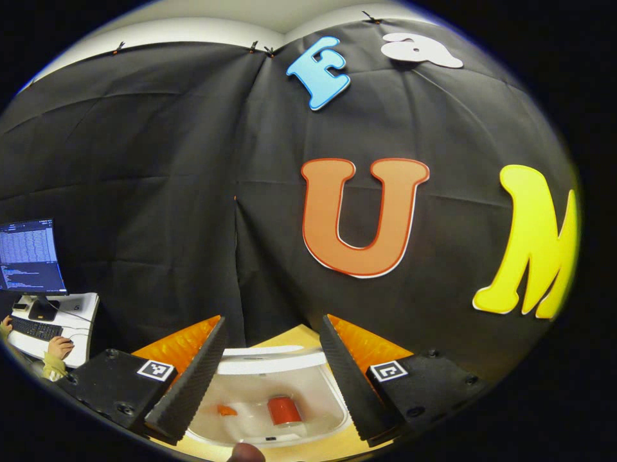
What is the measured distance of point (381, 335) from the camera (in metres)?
0.397

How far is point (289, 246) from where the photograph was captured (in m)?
0.556

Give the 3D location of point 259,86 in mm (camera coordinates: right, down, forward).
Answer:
(-154, -613, 570)

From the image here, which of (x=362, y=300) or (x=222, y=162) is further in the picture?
(x=222, y=162)

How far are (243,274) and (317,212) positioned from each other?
0.393 meters

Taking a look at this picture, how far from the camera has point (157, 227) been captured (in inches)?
21.63

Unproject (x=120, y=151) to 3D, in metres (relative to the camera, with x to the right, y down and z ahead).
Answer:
(-0.598, -0.312, 0.408)

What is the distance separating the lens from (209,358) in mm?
85

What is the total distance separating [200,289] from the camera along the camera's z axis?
0.653 meters

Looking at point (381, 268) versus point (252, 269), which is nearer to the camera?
point (381, 268)

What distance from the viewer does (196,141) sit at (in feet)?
1.785

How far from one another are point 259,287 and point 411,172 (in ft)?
2.001

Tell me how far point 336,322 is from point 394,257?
289mm

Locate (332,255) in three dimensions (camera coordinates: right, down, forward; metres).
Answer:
(0.057, 0.065, 0.472)

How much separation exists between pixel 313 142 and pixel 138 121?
1.956 ft

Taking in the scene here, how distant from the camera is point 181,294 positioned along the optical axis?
62.9 centimetres

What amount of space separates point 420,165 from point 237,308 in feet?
2.583

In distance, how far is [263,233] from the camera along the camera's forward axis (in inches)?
23.94

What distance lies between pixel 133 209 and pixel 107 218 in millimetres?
116

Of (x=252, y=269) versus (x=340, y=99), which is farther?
(x=252, y=269)

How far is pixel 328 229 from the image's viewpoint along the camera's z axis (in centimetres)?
47.6
